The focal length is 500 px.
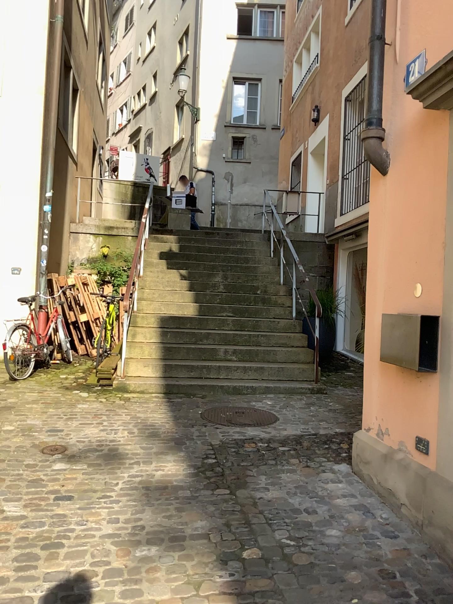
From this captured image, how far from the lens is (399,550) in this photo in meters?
2.39

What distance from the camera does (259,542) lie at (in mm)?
2426

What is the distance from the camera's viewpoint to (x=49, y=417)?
432cm

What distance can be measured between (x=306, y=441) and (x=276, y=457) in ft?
1.43

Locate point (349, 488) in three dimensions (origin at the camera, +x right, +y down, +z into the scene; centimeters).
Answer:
(75, 115, 307)

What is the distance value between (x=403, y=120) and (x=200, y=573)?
2612mm

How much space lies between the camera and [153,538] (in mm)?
2438

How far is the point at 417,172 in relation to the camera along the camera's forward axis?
2.78 metres

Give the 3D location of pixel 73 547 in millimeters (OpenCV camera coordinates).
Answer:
(-720, 1154, 2338)

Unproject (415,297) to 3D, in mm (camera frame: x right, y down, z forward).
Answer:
(1043, -16, 2781)

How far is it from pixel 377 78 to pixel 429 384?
2006mm

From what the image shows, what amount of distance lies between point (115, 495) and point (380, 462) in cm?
156

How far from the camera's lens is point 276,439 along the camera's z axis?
3941mm

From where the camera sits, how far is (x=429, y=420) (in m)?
2.57

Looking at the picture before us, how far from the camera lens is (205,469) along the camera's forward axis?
3.30 metres

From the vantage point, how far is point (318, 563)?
7.45 feet

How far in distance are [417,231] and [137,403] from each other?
10.2 feet
